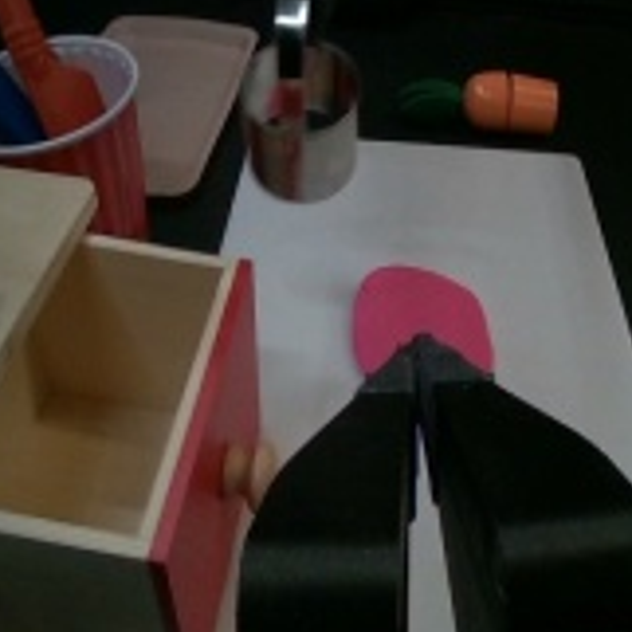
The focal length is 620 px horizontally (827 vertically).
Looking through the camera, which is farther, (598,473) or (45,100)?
(45,100)

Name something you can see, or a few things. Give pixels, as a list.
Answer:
- white cutting board (555, 276)
- wooden box (25, 355)

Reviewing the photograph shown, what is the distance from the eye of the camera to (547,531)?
0.071 meters

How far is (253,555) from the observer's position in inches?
2.95

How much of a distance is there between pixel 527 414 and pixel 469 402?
0.011m

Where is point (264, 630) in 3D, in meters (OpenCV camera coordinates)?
(-0.006, 0.027, 0.073)

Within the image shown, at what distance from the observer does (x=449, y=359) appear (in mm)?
123

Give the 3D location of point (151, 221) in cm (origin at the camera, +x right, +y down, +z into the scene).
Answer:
(-10.2, -4.5, 39.8)

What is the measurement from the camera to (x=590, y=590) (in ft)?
0.226

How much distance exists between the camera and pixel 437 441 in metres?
0.113

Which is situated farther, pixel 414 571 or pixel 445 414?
pixel 414 571

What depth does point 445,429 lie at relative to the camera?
0.103 metres

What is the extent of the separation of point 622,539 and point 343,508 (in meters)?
0.034

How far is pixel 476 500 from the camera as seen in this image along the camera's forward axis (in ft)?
0.269

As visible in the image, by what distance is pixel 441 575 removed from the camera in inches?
10.26

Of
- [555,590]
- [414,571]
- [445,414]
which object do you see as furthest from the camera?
[414,571]
